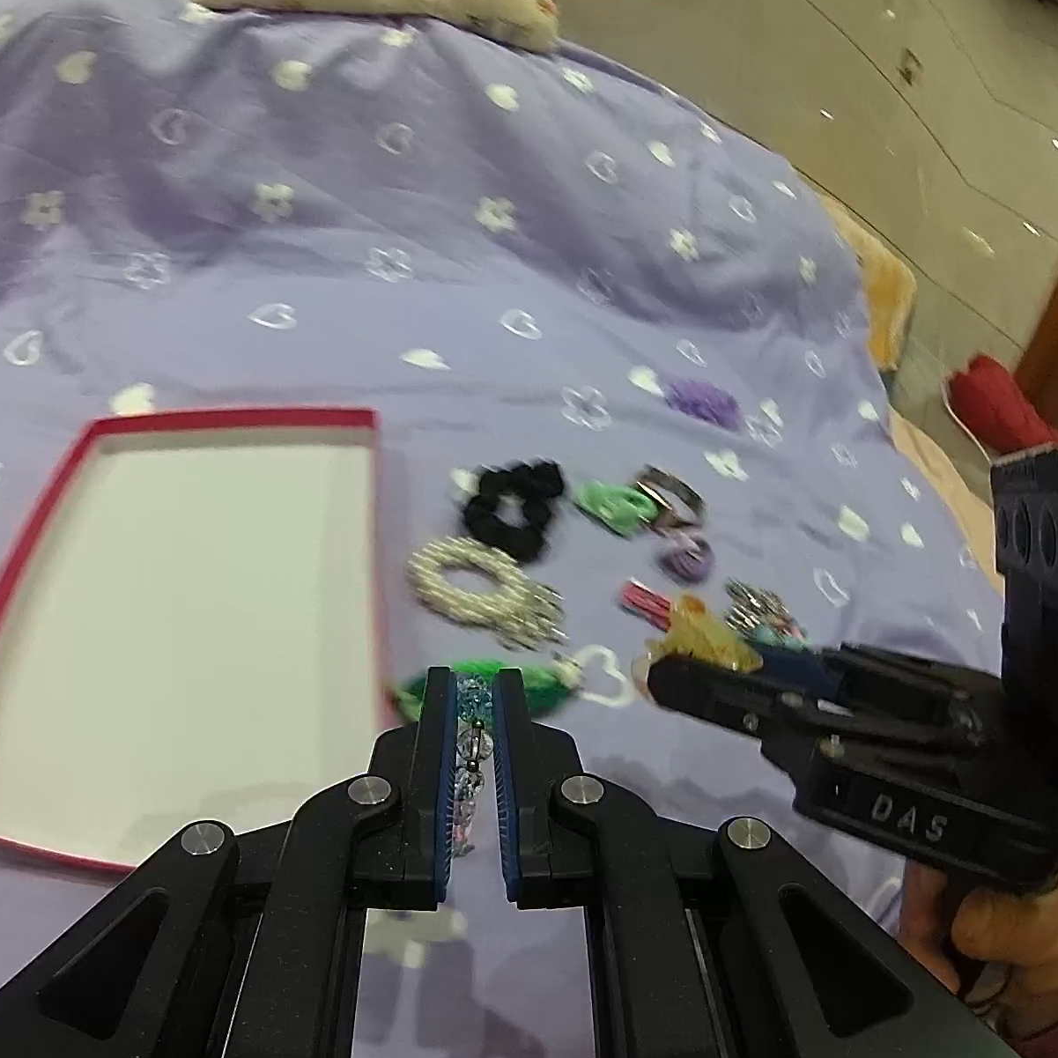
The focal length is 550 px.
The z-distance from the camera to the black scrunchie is 13 in.
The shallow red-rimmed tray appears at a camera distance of 9 in.
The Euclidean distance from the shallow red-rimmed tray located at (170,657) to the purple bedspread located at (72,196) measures 18 in.
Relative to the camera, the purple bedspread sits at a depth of 13 in.
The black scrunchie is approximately 2 in in width.
